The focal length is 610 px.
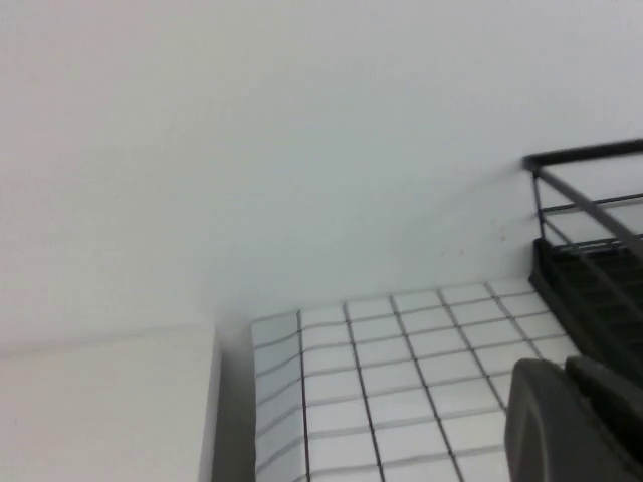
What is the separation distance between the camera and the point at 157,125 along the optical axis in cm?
48.7

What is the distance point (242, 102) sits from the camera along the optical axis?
0.485 metres

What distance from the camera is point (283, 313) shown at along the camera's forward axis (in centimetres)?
58.2

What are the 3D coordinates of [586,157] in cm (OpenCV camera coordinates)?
(22.9, -7.8, 53.8)

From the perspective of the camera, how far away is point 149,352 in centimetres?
55.2

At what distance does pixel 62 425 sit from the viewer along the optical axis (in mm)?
472

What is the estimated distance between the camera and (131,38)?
456mm

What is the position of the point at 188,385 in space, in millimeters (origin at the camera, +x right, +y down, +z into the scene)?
(-110, 113, 498)

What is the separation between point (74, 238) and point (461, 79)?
349 millimetres

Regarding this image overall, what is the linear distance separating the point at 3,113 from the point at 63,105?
0.046m

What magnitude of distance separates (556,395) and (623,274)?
50.1 cm

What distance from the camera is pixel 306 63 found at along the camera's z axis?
1.563ft

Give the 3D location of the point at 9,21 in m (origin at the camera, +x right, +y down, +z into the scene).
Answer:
(-0.227, -0.163, 0.444)

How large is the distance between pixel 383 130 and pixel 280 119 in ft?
0.279

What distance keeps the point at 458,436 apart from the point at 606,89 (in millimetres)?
315

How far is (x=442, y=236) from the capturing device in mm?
560

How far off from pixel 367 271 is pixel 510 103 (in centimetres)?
19.2

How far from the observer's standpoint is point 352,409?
443 mm
